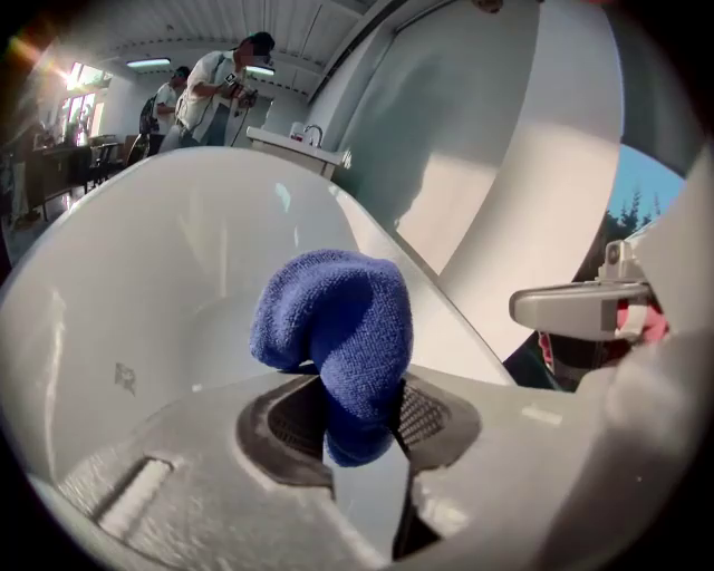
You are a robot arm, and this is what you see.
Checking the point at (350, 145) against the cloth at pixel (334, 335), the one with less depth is the cloth at pixel (334, 335).
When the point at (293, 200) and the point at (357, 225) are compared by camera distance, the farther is the point at (293, 200).
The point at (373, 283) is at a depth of 7.1 centimetres.
